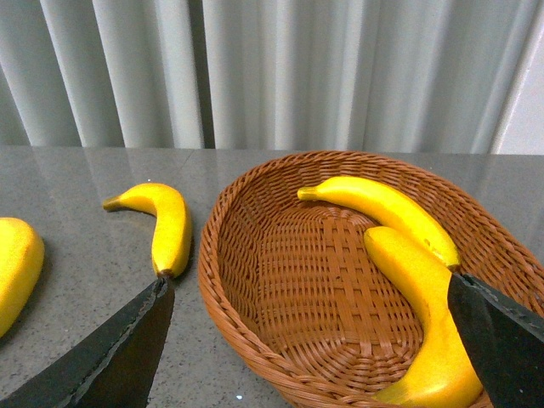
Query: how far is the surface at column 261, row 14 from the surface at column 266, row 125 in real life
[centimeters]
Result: ~18.6 cm
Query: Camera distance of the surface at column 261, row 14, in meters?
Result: It's roughly 0.553 m from the lens.
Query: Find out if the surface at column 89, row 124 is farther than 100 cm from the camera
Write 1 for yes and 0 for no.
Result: 0
